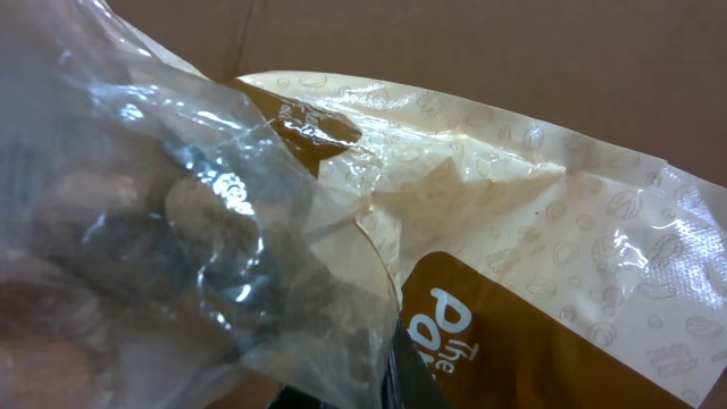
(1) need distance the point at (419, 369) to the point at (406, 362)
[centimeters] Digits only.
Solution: 0.3
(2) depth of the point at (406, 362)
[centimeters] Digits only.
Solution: 6.9
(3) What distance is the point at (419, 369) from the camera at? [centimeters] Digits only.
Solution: 6.6
